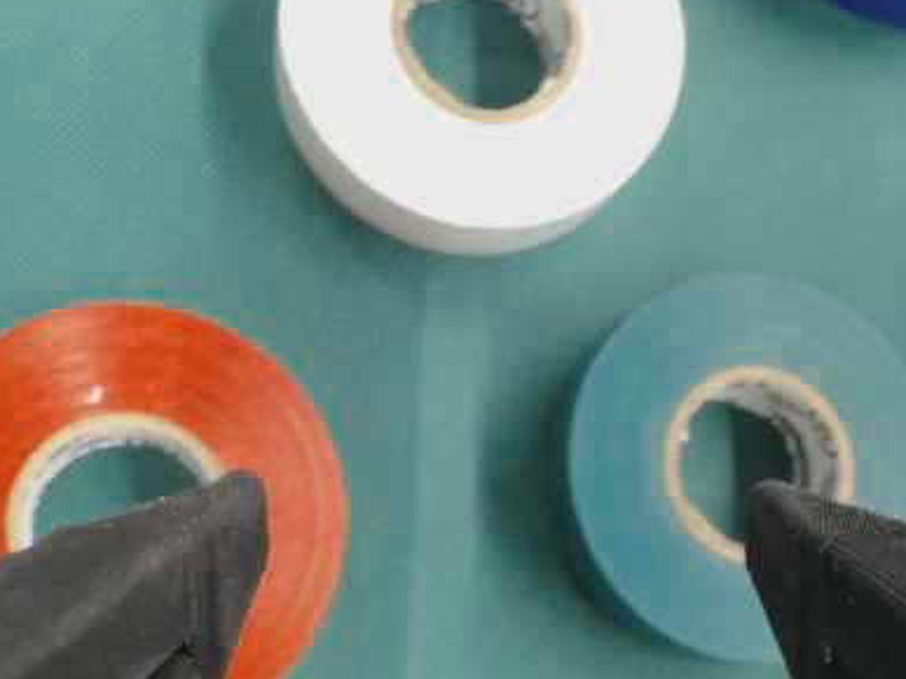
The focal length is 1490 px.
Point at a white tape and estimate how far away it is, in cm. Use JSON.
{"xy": [450, 176], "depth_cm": 27.0}
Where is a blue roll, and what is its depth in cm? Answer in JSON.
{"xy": [769, 347], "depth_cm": 27.8}
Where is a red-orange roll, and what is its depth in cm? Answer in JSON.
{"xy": [87, 378], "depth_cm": 25.1}
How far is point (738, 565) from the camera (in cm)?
27.0
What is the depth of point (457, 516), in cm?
28.0
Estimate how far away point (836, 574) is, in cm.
13.8
